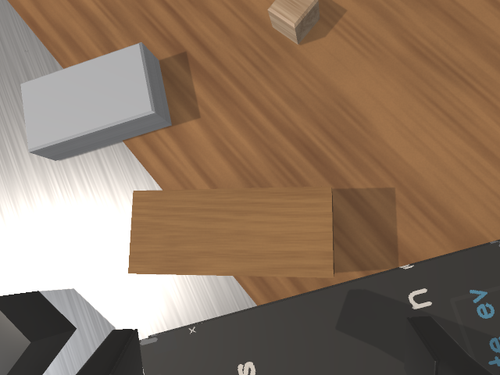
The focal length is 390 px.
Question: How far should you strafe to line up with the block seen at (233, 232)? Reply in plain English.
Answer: The side-to-side move that centers the gripper on the block seen at (233, 232) is 0.015 m left.

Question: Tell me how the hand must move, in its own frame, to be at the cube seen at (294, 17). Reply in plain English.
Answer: The gripper-frame move from the fingertips to the cube seen at (294, 17) is 0.012 m right, 0.105 m up and 0.105 m forward.

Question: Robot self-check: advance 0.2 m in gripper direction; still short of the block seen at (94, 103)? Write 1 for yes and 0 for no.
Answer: 0

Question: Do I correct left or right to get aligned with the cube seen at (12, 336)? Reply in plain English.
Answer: To line up with the cube seen at (12, 336), the gripper must shift left.

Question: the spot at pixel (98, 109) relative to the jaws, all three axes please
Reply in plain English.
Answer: The TCP reaches the spot at pixel (98, 109) after a tool-frame translation of 0.084 m left, 0.062 m up and 0.103 m forward.

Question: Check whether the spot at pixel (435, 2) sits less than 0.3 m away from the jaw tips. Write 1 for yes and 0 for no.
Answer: 1

